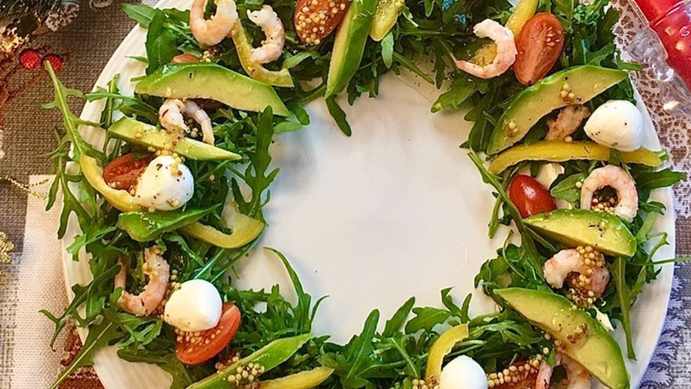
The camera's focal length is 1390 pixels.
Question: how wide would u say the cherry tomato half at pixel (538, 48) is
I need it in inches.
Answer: 0.8 in

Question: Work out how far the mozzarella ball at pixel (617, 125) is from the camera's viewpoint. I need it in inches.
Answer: 23.4 in

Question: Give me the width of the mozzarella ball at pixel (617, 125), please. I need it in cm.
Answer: 2.5 cm

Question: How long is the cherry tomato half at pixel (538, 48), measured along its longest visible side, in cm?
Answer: 3.3 cm

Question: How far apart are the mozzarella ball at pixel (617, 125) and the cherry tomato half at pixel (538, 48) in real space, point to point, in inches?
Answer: 1.9 in

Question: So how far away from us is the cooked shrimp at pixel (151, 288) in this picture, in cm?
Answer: 59.8 cm

